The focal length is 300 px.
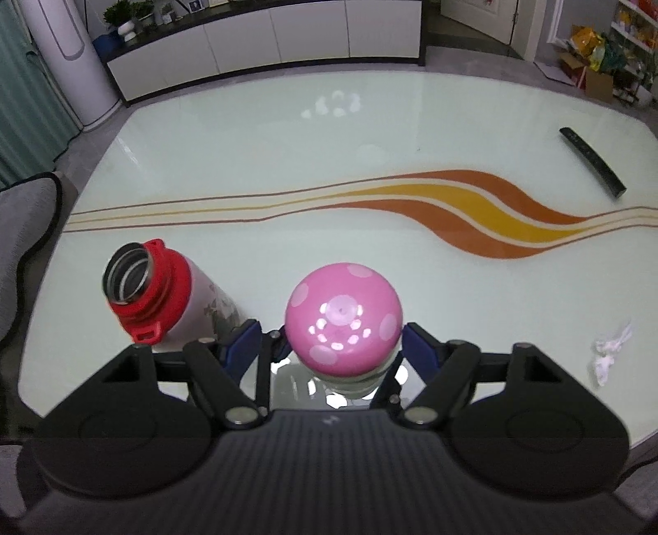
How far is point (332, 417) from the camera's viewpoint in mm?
56

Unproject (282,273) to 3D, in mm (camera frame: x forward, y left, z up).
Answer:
(325, 52, -19)

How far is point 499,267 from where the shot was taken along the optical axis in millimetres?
303

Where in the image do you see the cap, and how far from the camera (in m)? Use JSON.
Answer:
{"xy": [343, 319], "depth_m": 0.148}

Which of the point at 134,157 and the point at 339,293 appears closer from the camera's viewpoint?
the point at 339,293

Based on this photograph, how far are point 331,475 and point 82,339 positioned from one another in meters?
0.44

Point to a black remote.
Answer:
(596,162)

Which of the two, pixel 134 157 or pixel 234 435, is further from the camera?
pixel 134 157

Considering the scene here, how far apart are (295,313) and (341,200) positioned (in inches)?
9.08

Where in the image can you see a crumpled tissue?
[609,354]

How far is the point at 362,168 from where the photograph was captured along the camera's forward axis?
38.8cm

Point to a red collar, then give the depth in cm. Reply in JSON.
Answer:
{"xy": [165, 296], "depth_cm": 17.8}

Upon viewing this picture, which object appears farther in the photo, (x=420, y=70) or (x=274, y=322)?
(x=420, y=70)

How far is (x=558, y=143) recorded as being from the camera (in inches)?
15.42

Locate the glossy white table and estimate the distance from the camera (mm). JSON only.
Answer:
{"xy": [288, 144], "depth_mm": 428}

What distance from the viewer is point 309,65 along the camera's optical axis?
57.12 inches

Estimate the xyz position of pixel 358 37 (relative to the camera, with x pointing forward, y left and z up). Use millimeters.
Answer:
(1288, -143, 1136)

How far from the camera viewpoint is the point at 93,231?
0.39 m

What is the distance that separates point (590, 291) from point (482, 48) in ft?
7.00

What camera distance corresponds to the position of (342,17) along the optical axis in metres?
1.19

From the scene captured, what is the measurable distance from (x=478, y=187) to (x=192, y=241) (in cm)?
37.6

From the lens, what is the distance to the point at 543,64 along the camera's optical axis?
1483 millimetres
